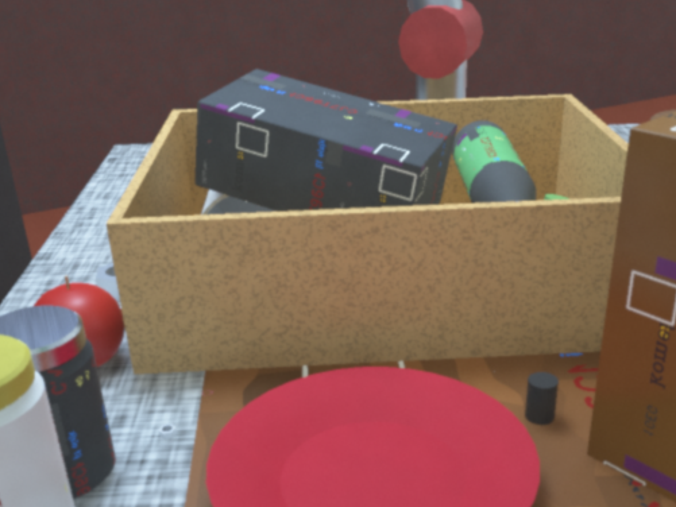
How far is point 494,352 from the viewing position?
607mm

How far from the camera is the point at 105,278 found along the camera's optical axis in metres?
0.71

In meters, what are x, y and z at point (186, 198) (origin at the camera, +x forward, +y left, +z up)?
(0.831, 0.151, 0.054)

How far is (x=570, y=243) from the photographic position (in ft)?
1.88

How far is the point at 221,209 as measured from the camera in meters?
0.78

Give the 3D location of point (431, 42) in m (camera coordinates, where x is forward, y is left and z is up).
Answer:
(0.859, -0.096, 0.217)

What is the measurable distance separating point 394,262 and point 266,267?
0.09 metres

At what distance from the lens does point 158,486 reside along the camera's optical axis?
0.49m

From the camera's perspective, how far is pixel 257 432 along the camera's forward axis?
511 mm

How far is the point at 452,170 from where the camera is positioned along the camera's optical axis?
0.85 m

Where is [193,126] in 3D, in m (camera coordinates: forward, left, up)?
(0.829, 0.143, 0.126)

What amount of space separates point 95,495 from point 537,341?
1.075ft

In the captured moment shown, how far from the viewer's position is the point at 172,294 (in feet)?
1.90

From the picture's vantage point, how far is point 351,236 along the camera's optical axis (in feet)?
1.85
